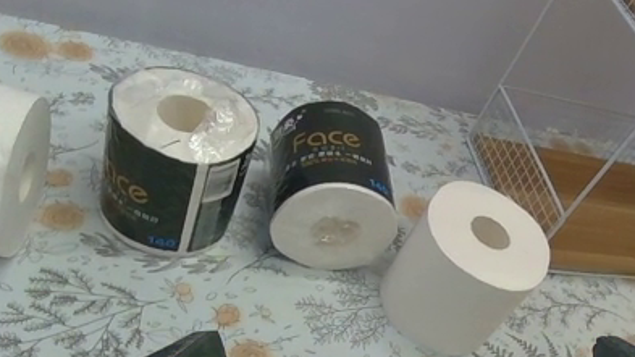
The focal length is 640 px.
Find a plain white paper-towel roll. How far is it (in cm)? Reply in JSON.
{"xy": [474, 256], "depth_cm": 47.9}
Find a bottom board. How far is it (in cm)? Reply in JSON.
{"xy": [627, 231], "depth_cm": 75.6}
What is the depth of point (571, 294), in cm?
66.0
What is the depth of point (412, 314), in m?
0.518
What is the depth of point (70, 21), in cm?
60.7
